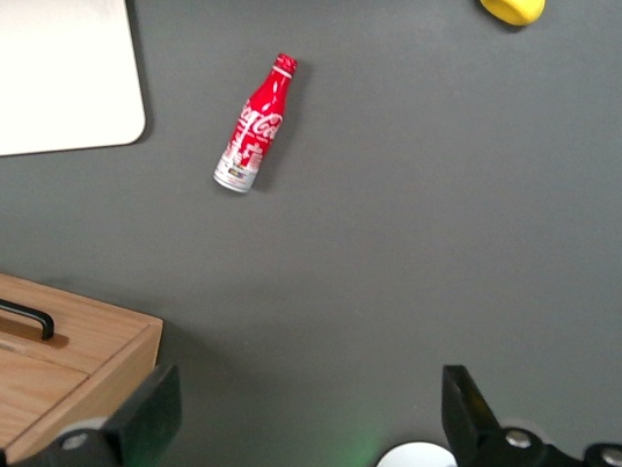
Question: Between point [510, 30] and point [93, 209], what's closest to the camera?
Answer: point [510, 30]

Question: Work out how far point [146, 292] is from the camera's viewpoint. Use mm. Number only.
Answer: 697

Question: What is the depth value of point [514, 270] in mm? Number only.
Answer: 640

